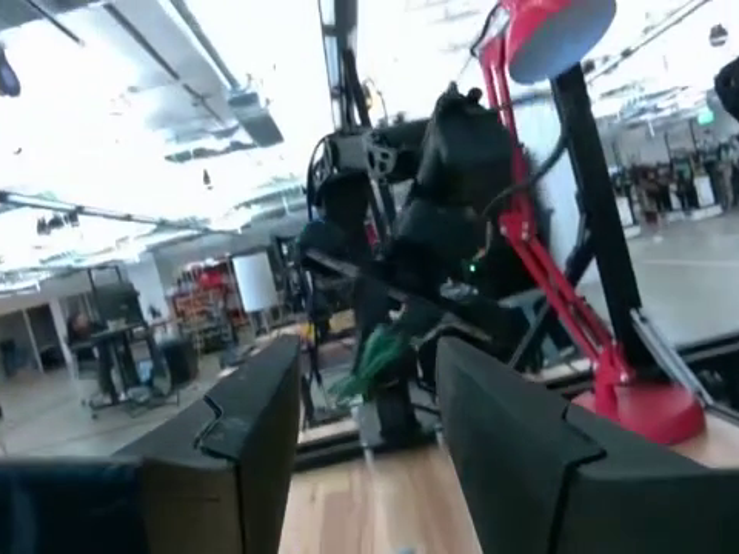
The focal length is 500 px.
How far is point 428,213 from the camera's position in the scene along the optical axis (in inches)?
15.78

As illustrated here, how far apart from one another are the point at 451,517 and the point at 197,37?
4063 millimetres

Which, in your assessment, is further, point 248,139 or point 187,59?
point 248,139

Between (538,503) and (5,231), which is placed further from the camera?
(5,231)

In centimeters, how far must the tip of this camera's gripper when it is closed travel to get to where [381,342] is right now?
27.6

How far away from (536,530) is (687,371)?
732 mm

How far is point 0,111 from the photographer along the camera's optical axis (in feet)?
12.553

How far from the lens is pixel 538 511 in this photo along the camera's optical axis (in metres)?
0.068

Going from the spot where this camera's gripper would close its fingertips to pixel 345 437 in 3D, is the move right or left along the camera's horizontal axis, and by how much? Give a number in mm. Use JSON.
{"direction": "left", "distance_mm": 40}

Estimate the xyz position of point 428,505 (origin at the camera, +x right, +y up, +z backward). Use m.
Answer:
(0.066, -0.261, -0.572)

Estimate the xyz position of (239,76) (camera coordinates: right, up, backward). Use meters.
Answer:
(-1.176, 1.808, -4.411)

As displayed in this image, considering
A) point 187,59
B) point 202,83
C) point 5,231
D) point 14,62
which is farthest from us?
point 5,231

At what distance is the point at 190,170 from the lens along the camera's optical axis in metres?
5.333

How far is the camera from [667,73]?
4943 millimetres

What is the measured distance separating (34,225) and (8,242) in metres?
0.308

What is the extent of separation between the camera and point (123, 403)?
17.208 feet

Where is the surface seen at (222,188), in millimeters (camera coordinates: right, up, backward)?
(-1628, 976, -5396)

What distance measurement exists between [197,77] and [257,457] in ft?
15.591

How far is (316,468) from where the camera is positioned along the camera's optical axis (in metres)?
0.748

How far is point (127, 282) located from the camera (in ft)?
17.446

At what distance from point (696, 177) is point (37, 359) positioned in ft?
22.683

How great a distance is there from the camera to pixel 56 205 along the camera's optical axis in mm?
4932

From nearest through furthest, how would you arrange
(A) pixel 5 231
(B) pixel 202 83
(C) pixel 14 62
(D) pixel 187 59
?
(C) pixel 14 62
(D) pixel 187 59
(B) pixel 202 83
(A) pixel 5 231

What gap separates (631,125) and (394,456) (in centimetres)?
523.9

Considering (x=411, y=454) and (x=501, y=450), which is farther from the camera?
(x=411, y=454)

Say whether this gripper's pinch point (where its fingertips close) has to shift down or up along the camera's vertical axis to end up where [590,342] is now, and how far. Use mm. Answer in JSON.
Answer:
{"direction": "down", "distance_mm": 64}

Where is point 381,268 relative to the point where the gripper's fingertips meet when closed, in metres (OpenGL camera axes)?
(0.007, 0.027, -0.295)
